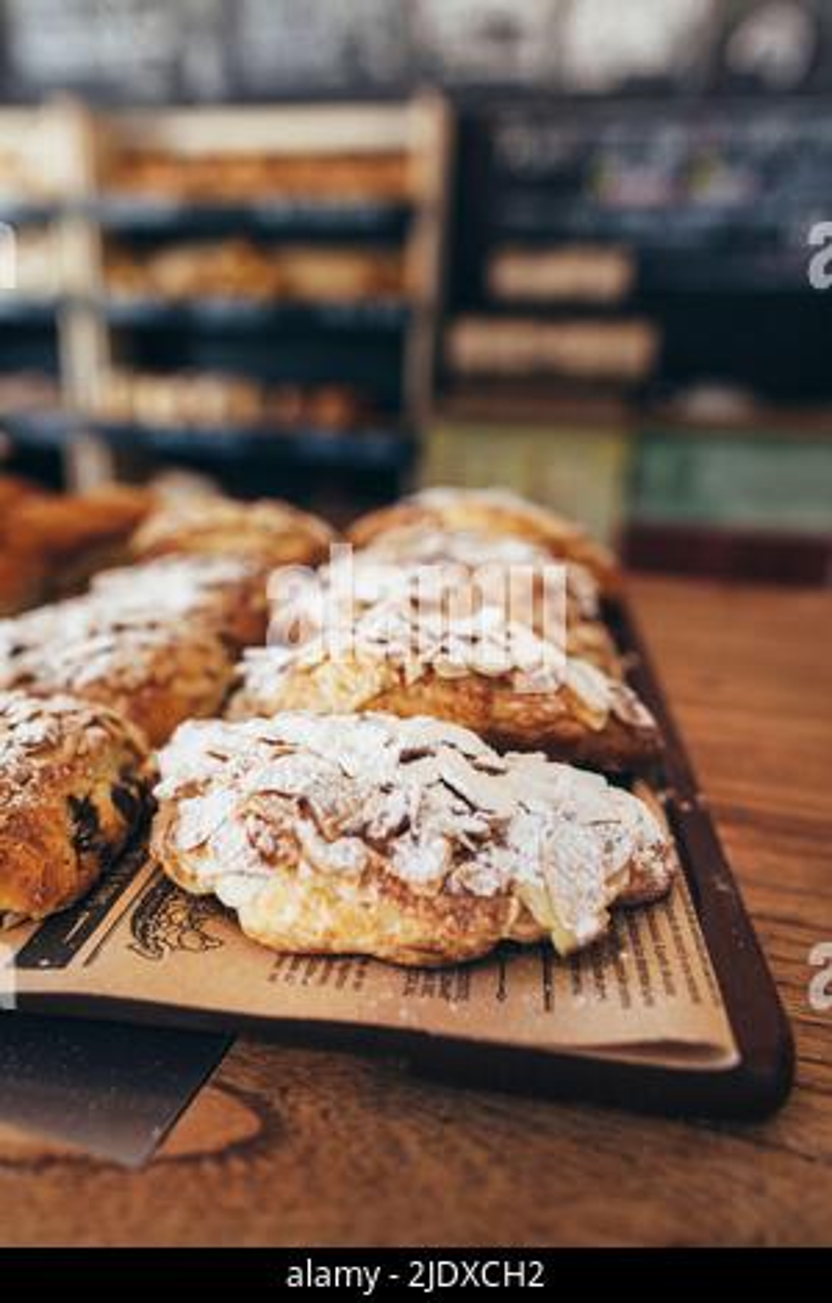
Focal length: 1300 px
Input: What's the spatial distance between pixel (619, 514) and the display shelf at (270, 444)? (Unit: metres) Digits only.
Output: 0.71
Input: How much distance separates the camera from the display shelf at (270, 444)? (Unit: metres) Digits only.
Output: 2.59
Input: So how far away from us is pixel (381, 447) in this picture? (Unit: metres) Digits only.
Output: 2.52
Input: how far away is pixel (619, 514) from the camera in this shot
(Unit: metres) Digits only.
Output: 2.43
Input: Tell me the distance between the camera and pixel (54, 59). (Unit: metres) Digits only.
Output: 2.63
Input: Length of the straight line joining pixel (54, 59) and pixel (381, 447)? (Unit: metres) Digits only.
Output: 1.05
Input: Depth of pixel (187, 1057) from the viewer? (Unit: metres) Digits only.
Output: 0.58
